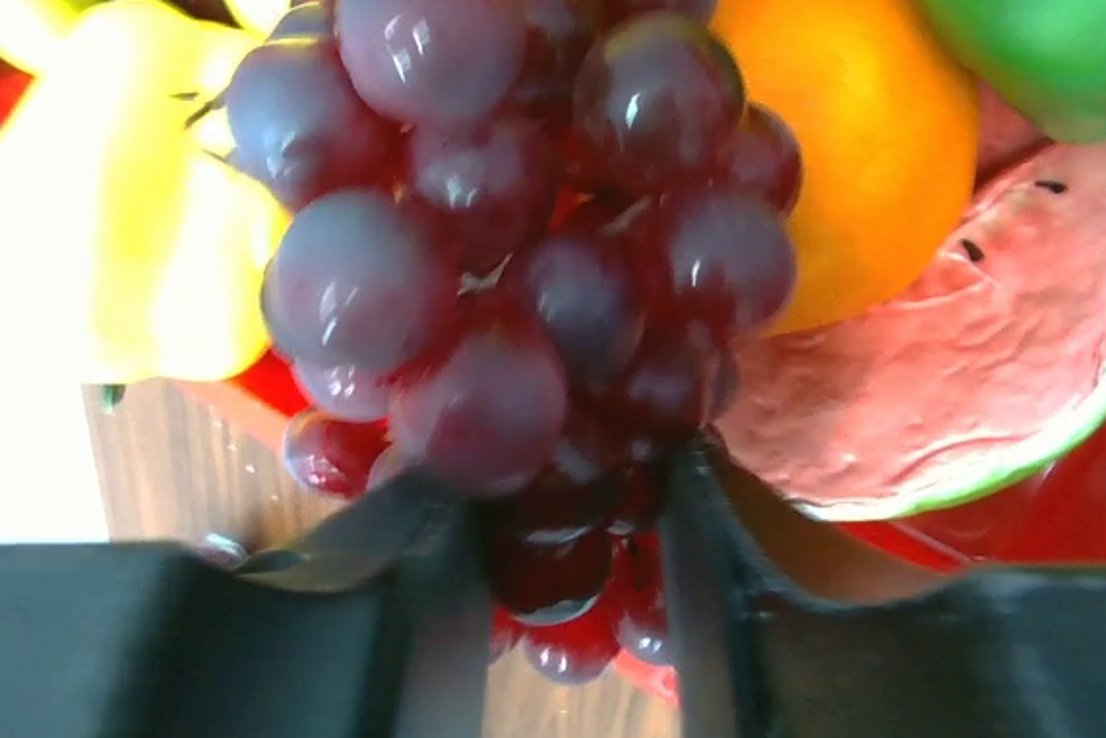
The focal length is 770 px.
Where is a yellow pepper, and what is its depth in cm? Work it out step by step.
Location: (105, 231)
Edge pixels: (93, 381), (158, 1)
Span in pixels = sqrt((158 - 93)^2 + (381 - 1)^2) = 386 px
Physical span: about 8.8 cm
Distance from the camera = focal length * physical span / span in pixels = 770 * 8.8 / 386 = 17.6 cm
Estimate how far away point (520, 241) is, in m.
0.097
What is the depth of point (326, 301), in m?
0.084
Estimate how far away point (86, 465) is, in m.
0.464
